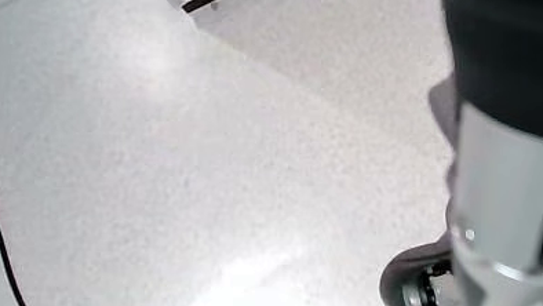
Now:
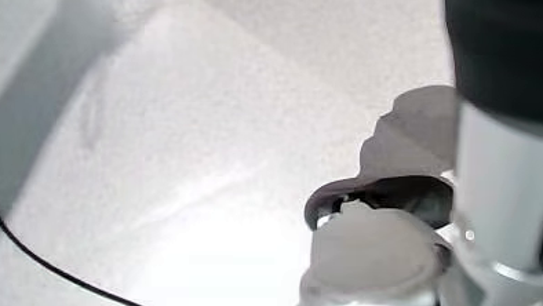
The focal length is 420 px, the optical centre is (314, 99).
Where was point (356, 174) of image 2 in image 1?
[435, 238]
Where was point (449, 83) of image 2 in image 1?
hidden
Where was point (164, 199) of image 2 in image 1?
[217, 282]
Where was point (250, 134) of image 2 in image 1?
[308, 199]
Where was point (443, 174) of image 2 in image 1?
hidden
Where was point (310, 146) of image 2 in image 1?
[380, 209]
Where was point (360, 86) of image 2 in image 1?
[428, 135]
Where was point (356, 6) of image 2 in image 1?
[412, 46]
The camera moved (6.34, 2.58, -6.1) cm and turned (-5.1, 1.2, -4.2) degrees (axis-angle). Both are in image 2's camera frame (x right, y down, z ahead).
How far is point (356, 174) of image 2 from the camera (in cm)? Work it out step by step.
In image 1: (435, 238)
Lens distortion: small
With the camera's turn undone = (435, 238) rotated by (5.1, -1.2, 4.2) degrees = (414, 205)
Shift in x = 414 − 356 = 58 px
Pixels from centre = 414 − 314 = 100 px
Depth = (focal length × move right − pixels from centre × move ahead) ÷ shift = (420 × 6.34 − 100 × (-6.1)) ÷ 58 = (2662.8 − (-610)) ÷ 58 = 3272.8 ÷ 58 = 56.4 cm
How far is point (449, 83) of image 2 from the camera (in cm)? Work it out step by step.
In image 1: hidden, so can't triangulate
Estimated depth ≈ 57.2 cm
